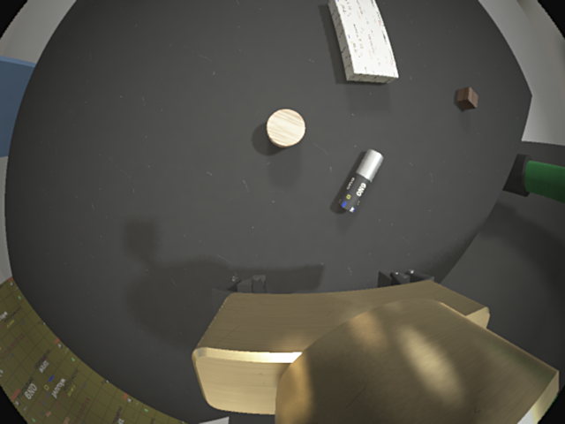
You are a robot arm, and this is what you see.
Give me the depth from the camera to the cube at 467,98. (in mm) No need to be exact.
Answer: roughly 161 millimeters
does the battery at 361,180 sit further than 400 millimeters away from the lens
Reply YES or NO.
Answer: NO
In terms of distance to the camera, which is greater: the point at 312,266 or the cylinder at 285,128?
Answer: the point at 312,266
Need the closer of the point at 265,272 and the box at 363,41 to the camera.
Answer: the box at 363,41
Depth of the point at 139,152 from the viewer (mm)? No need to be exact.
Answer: roughly 185 millimeters
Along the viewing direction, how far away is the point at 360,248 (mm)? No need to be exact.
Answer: roughly 227 millimeters
